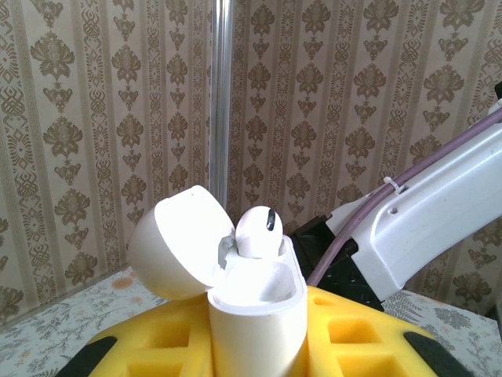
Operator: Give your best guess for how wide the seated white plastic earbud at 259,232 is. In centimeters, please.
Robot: Around 1.3 centimeters across.
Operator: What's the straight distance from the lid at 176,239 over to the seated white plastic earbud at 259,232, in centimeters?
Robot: 2.5 centimeters or so.
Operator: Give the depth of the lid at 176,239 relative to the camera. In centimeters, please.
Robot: Estimated at 6.2 centimeters.
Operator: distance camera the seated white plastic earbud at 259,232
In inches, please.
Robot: Roughly 3.2 inches from the viewpoint.
